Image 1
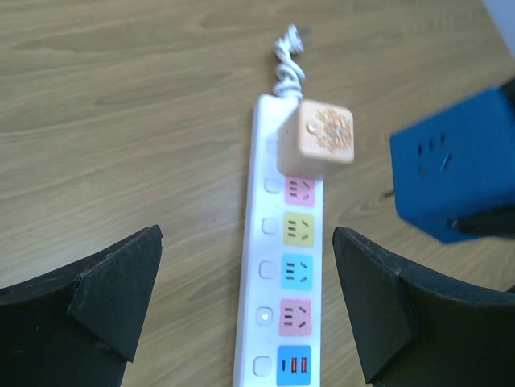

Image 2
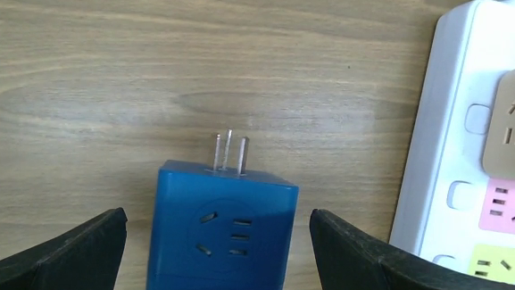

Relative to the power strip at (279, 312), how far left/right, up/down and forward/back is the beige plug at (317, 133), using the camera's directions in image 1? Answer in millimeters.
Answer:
right: 33 millimetres, up: 164 millimetres and back: 13 millimetres
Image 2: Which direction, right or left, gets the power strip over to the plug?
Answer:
left
